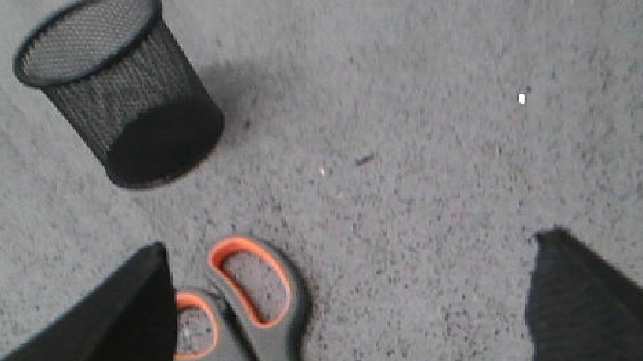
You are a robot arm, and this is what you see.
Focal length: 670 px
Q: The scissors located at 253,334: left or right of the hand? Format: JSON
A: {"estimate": "left"}
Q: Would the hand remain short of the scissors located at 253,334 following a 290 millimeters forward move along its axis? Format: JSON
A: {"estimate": false}
